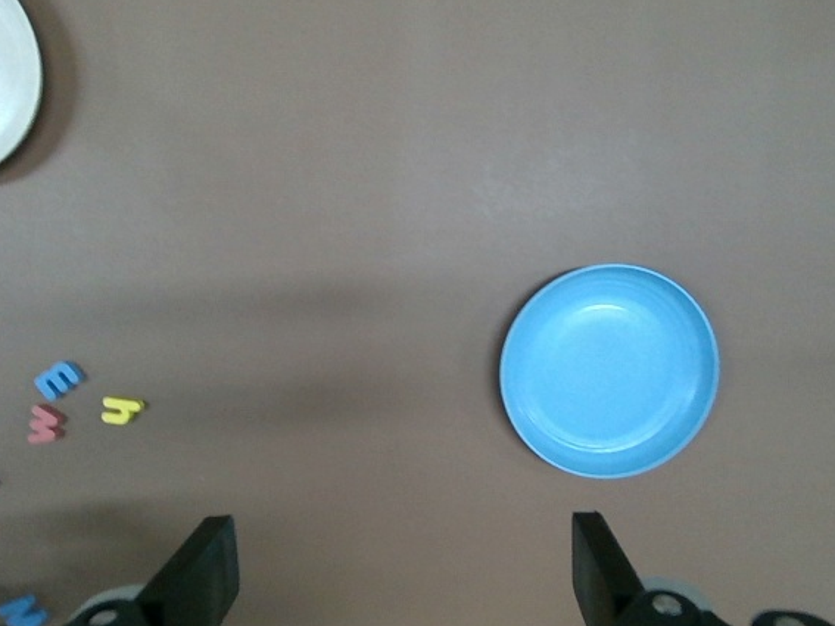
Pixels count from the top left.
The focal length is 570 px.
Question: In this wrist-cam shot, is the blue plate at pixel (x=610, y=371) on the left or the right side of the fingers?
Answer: right

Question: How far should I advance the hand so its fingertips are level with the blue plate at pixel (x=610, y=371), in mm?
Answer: 363

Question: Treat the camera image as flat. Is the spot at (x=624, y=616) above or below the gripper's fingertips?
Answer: below

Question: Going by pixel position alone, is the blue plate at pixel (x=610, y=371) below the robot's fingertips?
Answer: no

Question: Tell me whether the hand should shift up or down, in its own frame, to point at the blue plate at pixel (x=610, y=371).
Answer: down

